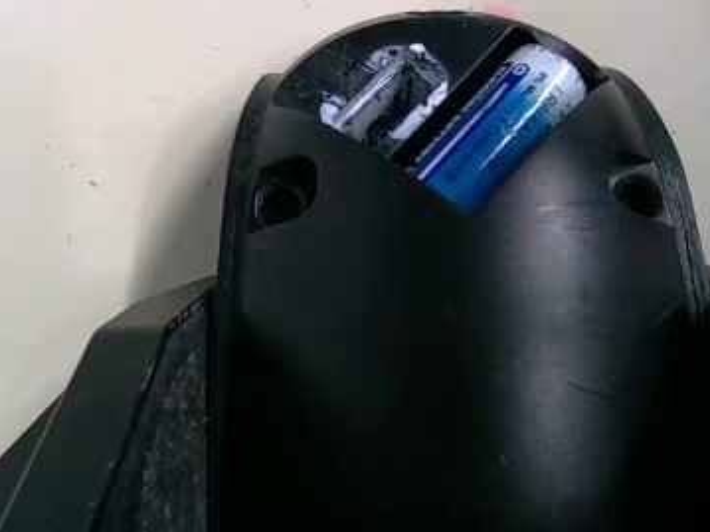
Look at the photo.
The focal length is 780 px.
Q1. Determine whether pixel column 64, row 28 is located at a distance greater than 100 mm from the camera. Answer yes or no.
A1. Yes

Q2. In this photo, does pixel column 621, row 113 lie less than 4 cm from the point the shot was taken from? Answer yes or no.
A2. No

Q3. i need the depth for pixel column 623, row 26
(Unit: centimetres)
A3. 13.1 cm

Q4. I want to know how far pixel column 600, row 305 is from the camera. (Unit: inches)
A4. 3.4 in

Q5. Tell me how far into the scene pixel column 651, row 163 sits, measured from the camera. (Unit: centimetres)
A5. 9.4 cm

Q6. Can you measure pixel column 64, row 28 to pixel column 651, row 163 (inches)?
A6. 3.9 in

